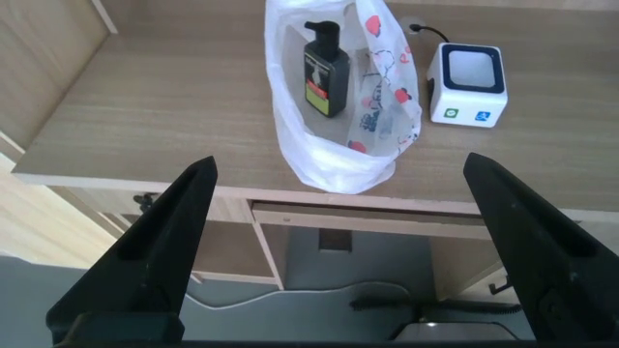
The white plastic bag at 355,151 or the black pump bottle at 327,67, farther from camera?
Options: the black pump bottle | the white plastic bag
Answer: the black pump bottle
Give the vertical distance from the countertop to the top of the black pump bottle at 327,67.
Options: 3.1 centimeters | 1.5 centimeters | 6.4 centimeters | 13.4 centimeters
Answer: 13.4 centimeters
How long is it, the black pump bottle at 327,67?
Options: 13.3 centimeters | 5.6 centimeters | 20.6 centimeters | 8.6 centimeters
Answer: 13.3 centimeters
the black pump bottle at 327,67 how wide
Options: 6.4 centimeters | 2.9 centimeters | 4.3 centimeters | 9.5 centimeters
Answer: 6.4 centimeters
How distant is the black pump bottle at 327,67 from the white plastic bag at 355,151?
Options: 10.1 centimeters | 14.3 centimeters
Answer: 14.3 centimeters
